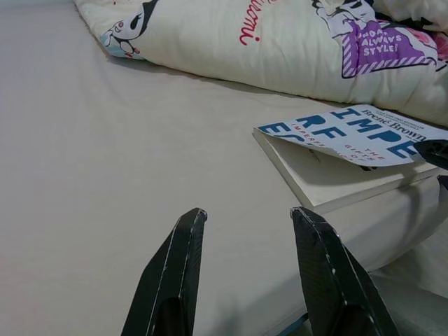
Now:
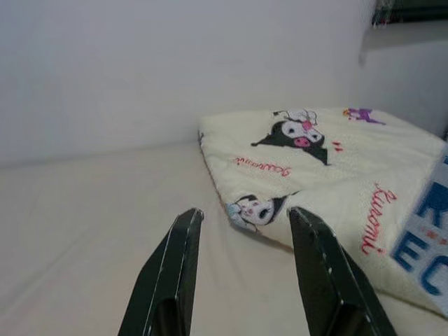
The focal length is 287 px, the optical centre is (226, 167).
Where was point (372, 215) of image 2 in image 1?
[250, 10]
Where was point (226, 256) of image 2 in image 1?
[100, 81]
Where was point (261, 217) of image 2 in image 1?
[133, 27]
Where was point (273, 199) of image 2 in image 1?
[142, 4]
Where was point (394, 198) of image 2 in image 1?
[274, 0]
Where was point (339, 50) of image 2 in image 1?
out of view
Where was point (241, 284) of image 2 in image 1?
[118, 98]
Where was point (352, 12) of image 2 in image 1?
out of view
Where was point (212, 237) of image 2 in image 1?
[84, 69]
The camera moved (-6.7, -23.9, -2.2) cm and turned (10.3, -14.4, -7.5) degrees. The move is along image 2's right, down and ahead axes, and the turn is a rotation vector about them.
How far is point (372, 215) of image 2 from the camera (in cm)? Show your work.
Same point in image 1: (250, 10)
Lens distortion: small
Without the rotation = (250, 10) rotated by (-10.3, 14.4, 7.5) degrees = (338, 73)
Disparity in y = 73 − 215 = -142 px
Pixels from centre = 73 − 167 = -94 px
Depth = (focal length × move down − pixels from centre × move ahead) ÷ disparity = (287 × (-23.9) − (-94) × (-2.2)) ÷ (-142) = (-6859.3 − 206.8) ÷ (-142) = -7066.1 ÷ (-142) = 49.8 cm
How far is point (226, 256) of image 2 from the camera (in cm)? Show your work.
Same point in image 1: (100, 81)
Lens distortion: small
Without the rotation = (100, 81) rotated by (-10.3, 14.4, 7.5) degrees = (190, 129)
Disparity in y = 129 − 256 = -127 px
Pixels from centre = 129 − 167 = -38 px
Depth = (focal length × move down − pixels from centre × move ahead) ÷ disparity = (287 × (-23.9) − (-38) × (-2.2)) ÷ (-127) = (-6859.3 − 83.6) ÷ (-127) = -6942.9 ÷ (-127) = 54.7 cm
